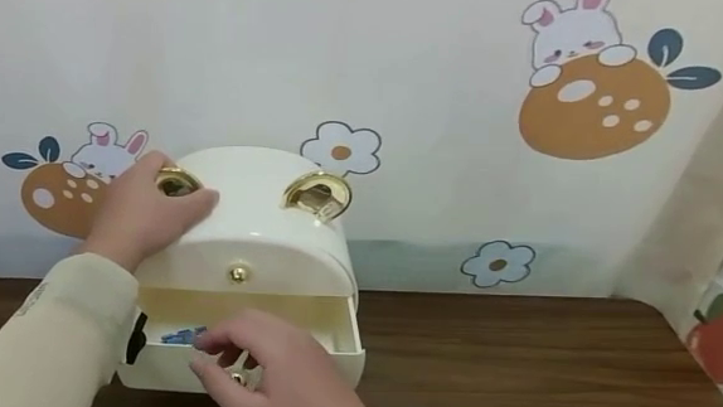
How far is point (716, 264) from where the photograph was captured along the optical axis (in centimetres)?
78.1

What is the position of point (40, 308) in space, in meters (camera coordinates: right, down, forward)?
(-0.215, 0.080, 0.358)

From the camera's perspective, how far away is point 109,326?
0.379 m

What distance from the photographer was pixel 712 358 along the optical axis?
79.8 cm

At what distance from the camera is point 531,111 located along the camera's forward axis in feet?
2.238

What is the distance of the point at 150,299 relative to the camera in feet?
1.906

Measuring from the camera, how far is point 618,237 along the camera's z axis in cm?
84.0

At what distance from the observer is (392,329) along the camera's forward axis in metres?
0.778

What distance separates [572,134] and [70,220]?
0.575 meters

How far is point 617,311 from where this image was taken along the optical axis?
87.4 cm

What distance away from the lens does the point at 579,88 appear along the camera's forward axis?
0.669 m

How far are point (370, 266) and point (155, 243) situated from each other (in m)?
0.381

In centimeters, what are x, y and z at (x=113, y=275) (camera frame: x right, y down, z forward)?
(-17.7, 5.8, 39.6)

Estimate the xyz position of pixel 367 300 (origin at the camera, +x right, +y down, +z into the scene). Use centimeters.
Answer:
(0.7, 14.5, 81.0)

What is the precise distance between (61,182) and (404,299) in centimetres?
47.6
